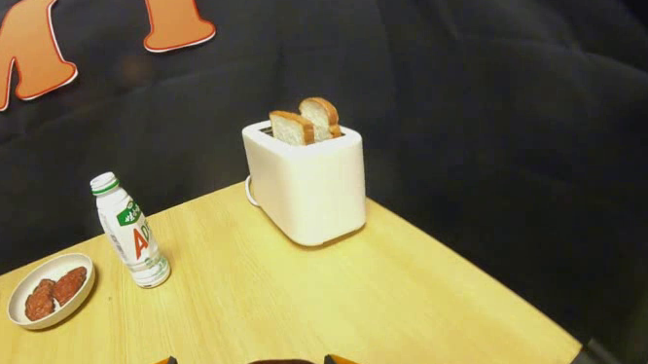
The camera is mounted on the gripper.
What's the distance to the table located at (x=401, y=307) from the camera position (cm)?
32.1cm
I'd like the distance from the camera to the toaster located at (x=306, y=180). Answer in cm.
38.6cm
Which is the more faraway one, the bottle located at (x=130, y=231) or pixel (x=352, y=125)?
pixel (x=352, y=125)
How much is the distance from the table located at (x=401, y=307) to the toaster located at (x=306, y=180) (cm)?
20.3cm
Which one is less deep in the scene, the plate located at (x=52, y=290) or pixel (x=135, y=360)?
pixel (x=135, y=360)
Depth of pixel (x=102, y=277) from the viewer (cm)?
41.3cm
